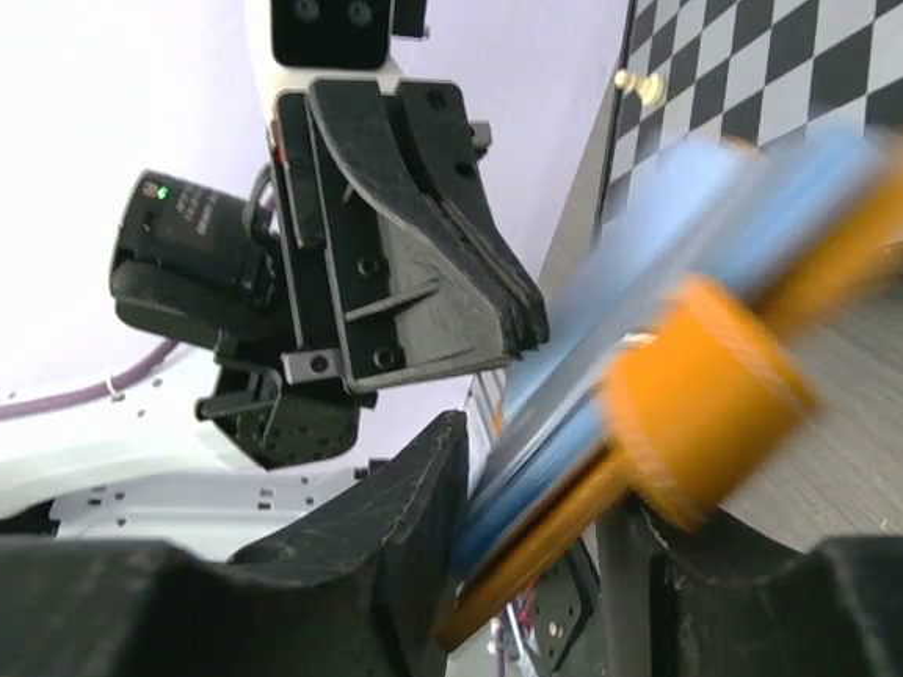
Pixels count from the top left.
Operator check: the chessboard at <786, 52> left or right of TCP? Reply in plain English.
I'd say right.
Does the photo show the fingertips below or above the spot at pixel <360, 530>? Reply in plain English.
The fingertips appear above the spot at pixel <360, 530> in the photo.
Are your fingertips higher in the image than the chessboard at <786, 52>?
No.
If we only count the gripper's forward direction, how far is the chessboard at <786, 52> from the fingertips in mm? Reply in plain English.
262 millimeters.
